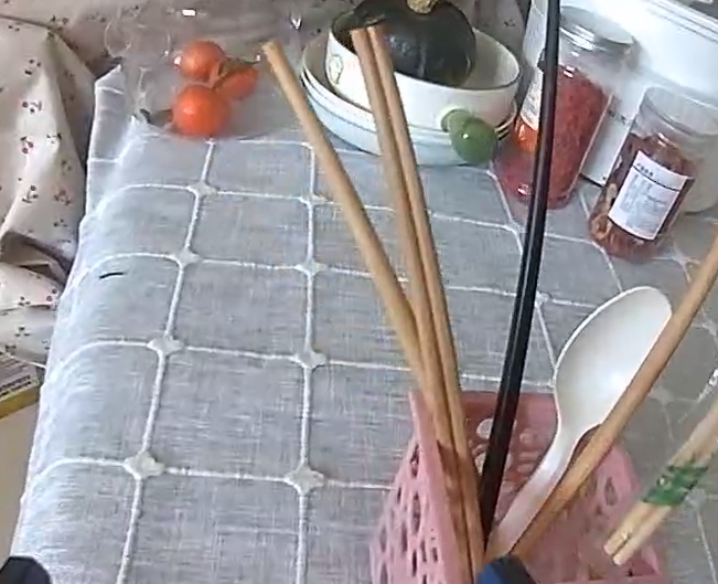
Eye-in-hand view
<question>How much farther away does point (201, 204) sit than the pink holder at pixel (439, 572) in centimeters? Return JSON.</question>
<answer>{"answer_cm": 24.7}</answer>
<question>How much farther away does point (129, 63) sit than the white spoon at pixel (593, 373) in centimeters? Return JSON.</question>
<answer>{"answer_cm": 24.6}</answer>
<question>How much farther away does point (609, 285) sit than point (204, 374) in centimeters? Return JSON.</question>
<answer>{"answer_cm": 12.5}</answer>
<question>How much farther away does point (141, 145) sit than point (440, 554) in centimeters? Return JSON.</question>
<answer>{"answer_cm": 29.4}</answer>
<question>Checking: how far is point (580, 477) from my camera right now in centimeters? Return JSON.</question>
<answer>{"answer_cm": 21.5}</answer>
